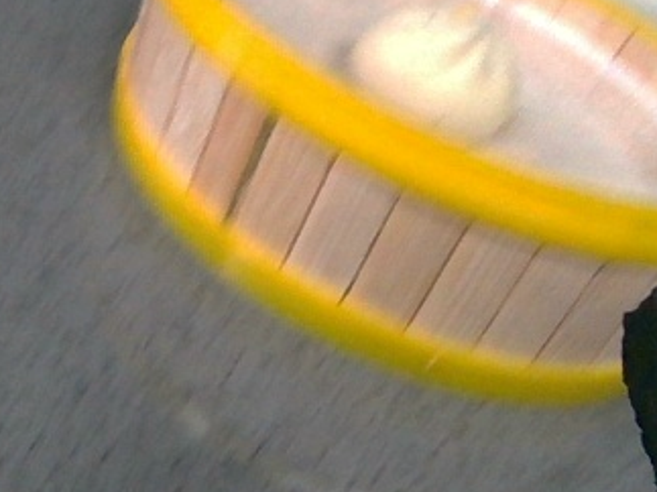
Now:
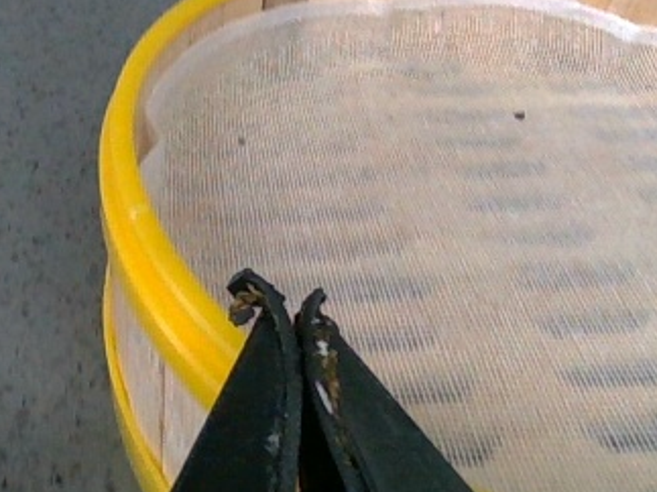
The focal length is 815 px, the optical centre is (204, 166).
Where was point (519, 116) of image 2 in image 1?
hidden
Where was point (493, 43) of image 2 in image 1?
out of view
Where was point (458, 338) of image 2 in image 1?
hidden
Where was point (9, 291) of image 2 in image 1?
[38, 61]
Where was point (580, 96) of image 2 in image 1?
hidden
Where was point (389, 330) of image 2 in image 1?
hidden
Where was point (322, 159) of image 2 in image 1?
[277, 20]
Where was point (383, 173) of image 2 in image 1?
[317, 38]
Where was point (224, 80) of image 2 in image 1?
out of view
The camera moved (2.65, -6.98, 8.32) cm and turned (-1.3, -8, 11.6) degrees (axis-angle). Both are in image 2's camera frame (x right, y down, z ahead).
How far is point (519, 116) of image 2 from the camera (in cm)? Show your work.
Same point in image 1: hidden, so can't triangulate
Depth by eye ≈ 24.7 cm
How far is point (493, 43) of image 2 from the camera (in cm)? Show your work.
Same point in image 1: out of view, so can't triangulate
Depth by eye ≈ 27.1 cm
